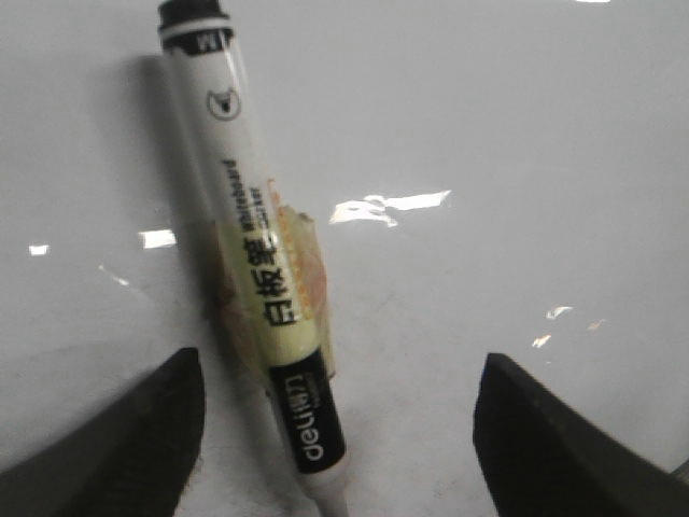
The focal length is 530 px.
> Camera view: the marker at (258, 268) left or right of the gripper?
1. left
2. right
1.
> How big a vertical shift, in the gripper's own frame, aims the gripper at the marker at (258, 268)?
1. down: 2.7 centimeters
2. up: 2.7 centimeters
2.
> At what distance from the camera does the marker at (258, 268) appear?
1. 20.0 centimeters
2. 10.9 centimeters
2.
